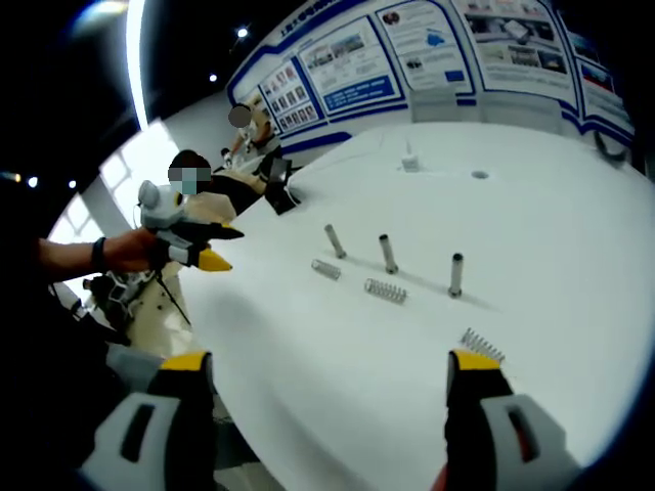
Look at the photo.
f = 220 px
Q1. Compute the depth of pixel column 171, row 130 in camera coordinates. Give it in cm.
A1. 284.2 cm

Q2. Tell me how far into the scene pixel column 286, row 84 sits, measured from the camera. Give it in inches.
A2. 93.6 in

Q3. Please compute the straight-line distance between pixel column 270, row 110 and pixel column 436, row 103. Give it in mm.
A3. 2828 mm

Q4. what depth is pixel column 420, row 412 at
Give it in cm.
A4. 13.9 cm

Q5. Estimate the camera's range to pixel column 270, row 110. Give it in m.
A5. 3.019 m

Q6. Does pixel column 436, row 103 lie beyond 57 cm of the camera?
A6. Yep

